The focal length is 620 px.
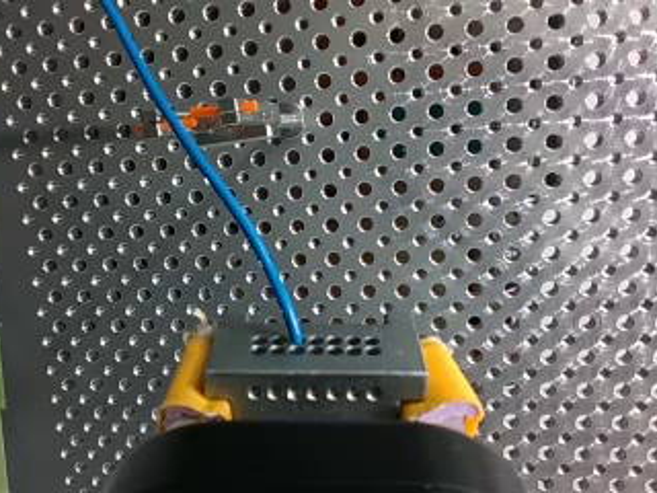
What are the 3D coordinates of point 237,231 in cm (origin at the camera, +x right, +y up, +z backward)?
(-5.5, 0.9, -37.3)

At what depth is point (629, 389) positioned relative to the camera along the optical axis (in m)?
0.356

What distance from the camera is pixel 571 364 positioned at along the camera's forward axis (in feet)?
1.168

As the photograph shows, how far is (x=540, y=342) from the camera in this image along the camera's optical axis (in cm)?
35.6

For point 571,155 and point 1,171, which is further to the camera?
point 1,171

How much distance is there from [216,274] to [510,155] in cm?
18.2

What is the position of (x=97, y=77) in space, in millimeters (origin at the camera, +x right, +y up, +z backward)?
(-134, 98, -360)

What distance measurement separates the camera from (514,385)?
36.5 centimetres

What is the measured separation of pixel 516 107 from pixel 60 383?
329 mm

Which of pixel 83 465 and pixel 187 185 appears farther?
pixel 83 465

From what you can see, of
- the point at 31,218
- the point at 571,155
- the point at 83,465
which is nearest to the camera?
the point at 571,155

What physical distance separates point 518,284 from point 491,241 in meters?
0.029

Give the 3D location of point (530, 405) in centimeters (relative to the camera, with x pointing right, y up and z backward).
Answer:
(11.8, -9.3, -36.5)

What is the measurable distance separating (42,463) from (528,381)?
326 mm

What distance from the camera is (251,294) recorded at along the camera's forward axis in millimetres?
372

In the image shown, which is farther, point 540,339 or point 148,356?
point 148,356

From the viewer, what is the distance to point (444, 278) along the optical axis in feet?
1.165

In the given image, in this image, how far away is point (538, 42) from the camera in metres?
0.326

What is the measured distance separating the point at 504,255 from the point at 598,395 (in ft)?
0.321

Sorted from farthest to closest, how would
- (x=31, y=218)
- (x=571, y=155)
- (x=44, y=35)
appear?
(x=31, y=218)
(x=44, y=35)
(x=571, y=155)

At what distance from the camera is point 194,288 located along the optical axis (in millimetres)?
377

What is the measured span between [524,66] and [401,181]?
86 millimetres

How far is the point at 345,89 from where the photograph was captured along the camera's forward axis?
1.124 ft
